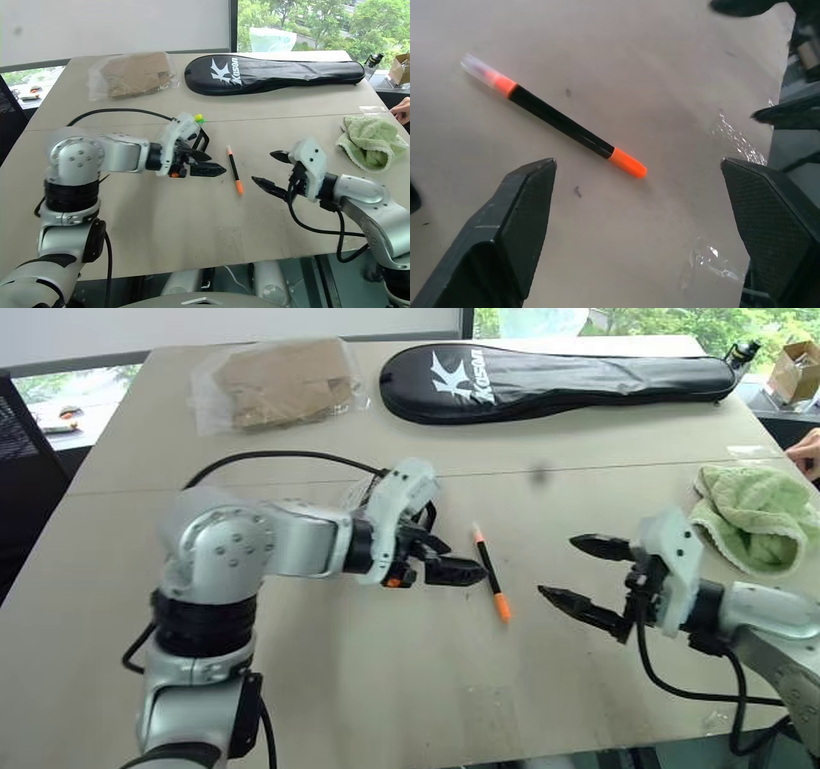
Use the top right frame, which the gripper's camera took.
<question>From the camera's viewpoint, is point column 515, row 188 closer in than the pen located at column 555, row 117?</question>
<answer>yep</answer>
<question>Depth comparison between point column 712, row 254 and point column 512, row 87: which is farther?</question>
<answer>point column 712, row 254</answer>
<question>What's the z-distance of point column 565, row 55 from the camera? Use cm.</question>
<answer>18.7 centimetres</answer>
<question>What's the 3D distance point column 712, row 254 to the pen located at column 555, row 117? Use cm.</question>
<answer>16.1 centimetres</answer>
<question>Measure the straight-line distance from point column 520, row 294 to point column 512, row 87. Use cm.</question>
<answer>12.5 centimetres</answer>
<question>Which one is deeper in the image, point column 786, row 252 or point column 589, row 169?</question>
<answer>point column 589, row 169</answer>
